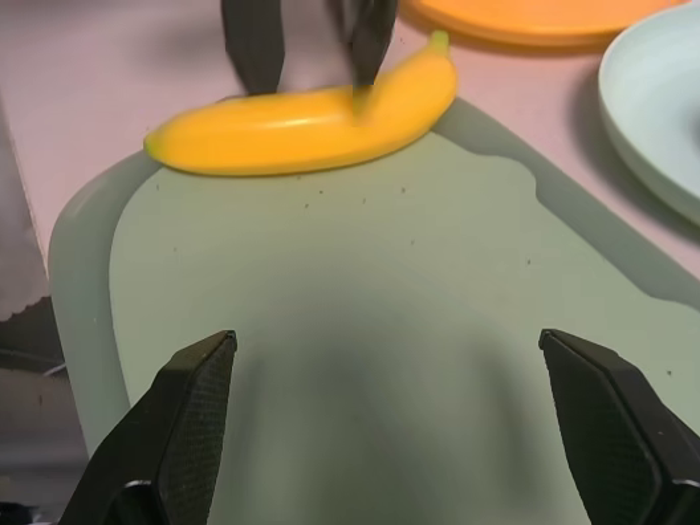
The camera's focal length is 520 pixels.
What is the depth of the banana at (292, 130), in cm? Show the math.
Physical size ≈ 14.3 cm
Edge pixels: (176, 168), (456, 79)
Size in pixels = sqrt((456 - 176)^2 + (168 - 79)^2) = 294 px
Depth = focal length * physical size / size in pixels = 520 * 14.3 / 294 = 25.3 cm
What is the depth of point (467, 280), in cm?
20.5
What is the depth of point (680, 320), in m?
0.188
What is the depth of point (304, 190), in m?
0.242
